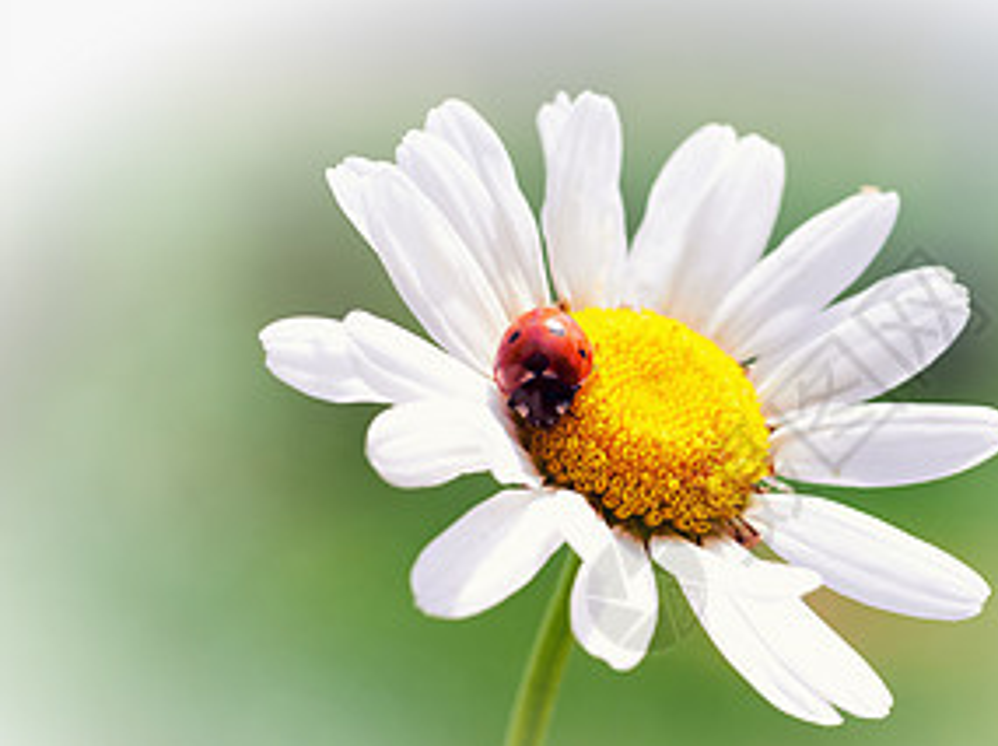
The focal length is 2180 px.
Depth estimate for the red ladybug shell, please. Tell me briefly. Maybe 114 mm.
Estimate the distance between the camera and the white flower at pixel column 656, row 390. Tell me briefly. Around 122 mm.
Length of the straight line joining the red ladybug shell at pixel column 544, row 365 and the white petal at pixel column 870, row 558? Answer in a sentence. That's roughly 22 mm.
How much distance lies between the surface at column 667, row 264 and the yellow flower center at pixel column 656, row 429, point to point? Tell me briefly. ~16 mm
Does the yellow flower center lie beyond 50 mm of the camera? yes
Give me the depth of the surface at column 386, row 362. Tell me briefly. Somewhere near 108 mm.
